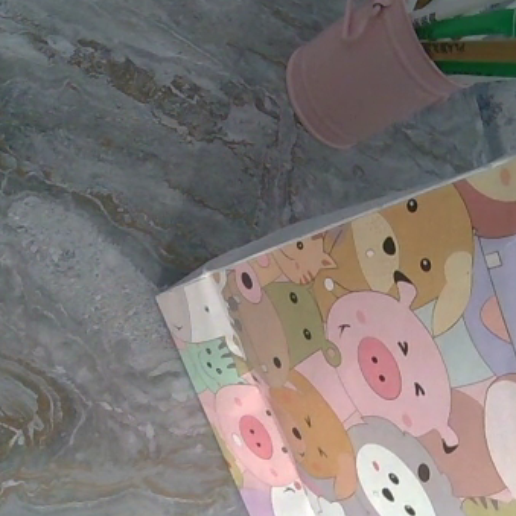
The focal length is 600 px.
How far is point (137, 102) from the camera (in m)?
0.39
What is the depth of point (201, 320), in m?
0.34
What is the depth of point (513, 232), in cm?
18.5
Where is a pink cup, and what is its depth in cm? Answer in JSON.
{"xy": [366, 75], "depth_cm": 42.7}
